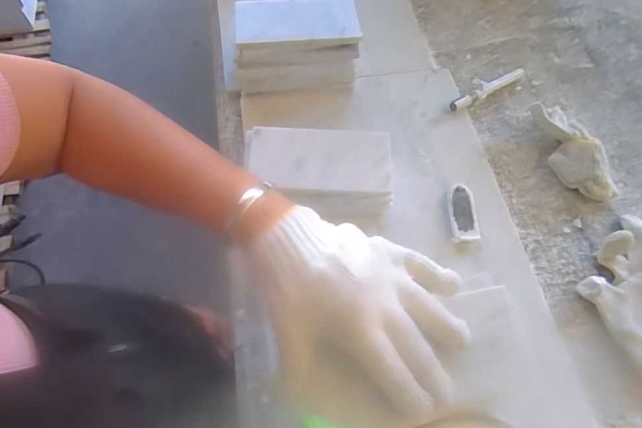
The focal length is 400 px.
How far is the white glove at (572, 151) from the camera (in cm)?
50.7
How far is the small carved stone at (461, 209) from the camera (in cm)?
47.2
